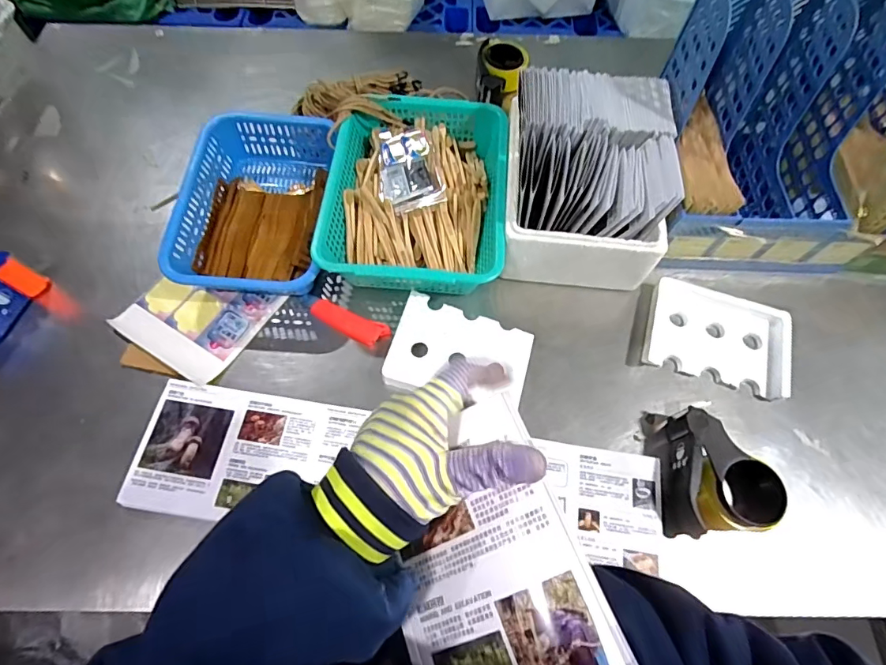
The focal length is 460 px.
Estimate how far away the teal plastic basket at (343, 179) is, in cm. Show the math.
Endpoints: (409, 96), (409, 290)
Physical size ≈ 31.0 cm
Apparent size = 290 − 96 = 194 px
Distance = focal length × physical size / apparent size = 460 × 31.0 / 194 = 73.5 cm
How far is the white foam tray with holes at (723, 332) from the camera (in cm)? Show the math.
Endpoints: (636, 315), (791, 359)
Physical size ≈ 24.5 cm
Apparent size = √((791 − 636)² + (359 − 315)²) = 161 px
Distance = focal length × physical size / apparent size = 460 × 24.5 / 161 = 70.0 cm
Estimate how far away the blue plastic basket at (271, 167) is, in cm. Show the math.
Endpoints: (245, 113), (245, 292)
Physical size ≈ 28.8 cm
Apparent size = 292 − 113 = 179 px
Distance = focal length × physical size / apparent size = 460 × 28.8 / 179 = 74.0 cm
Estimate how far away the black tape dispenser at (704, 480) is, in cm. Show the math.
Endpoints: (642, 414), (780, 520)
Physical size ≈ 22.7 cm
Apparent size = √((780 − 642)² + (520 − 414)²) = 174 px
Distance = focal length × physical size / apparent size = 460 × 22.7 / 174 = 60.0 cm
